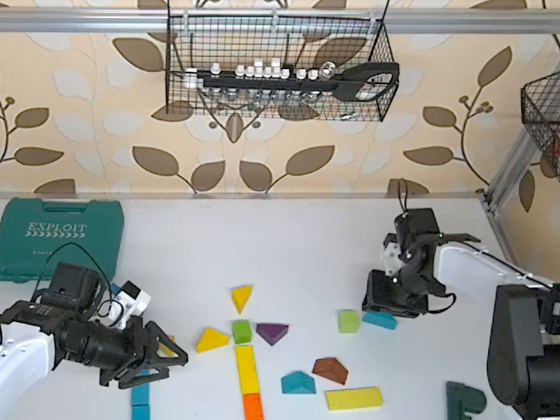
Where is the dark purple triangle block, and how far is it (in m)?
(273, 332), 0.986 m
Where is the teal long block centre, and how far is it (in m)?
(139, 410), 0.912 m
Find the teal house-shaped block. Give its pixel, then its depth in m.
(298, 383), 0.923 m
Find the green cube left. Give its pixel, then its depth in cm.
(242, 329), 100.6 cm
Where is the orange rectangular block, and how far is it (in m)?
(254, 414), 0.908 m
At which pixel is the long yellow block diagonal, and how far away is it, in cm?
(245, 355), 98.6 cm
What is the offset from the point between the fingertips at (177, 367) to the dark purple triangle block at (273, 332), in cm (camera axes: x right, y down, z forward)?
16.6, -2.4, 17.6
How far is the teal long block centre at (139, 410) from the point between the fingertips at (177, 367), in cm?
15.4
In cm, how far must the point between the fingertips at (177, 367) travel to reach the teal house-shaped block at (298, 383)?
23.5
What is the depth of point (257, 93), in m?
0.90
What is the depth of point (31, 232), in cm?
109.9
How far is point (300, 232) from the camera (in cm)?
119.5
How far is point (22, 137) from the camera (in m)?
1.14
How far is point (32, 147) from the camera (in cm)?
116.4
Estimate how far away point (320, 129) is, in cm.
113.8
